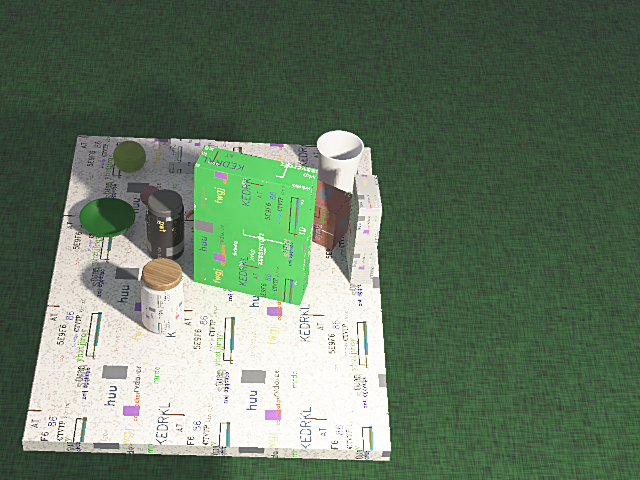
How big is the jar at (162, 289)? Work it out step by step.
Physical size ≈ 13.2 cm
Edges: (162, 258), (162, 332)
Apparent size = 332 − 258 = 74 px
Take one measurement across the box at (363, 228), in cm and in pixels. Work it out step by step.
Physical size ≈ 20.6 cm
Edges: (357, 283), (370, 175)
Apparent size = √((370 − 357)² + (283 − 175)²) = 109 px
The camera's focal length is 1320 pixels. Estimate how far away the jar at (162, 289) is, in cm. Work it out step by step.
Depth = focal length × physical size / apparent size = 1320 × 13.2 / 74 = 235.5 cm
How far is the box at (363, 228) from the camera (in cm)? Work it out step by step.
Depth = focal length × physical size / apparent size = 1320 × 20.6 / 109 = 249.5 cm
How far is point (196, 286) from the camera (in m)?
2.379
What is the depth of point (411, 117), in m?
4.144
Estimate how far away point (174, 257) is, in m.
2.410
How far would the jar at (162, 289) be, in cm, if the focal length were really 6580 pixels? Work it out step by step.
Depth = focal length × physical size / apparent size = 6580 × 13.2 / 74 = 1173.7 cm
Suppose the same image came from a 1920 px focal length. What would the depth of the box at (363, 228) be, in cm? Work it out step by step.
Depth = focal length × physical size / apparent size = 1920 × 20.6 / 109 = 362.9 cm
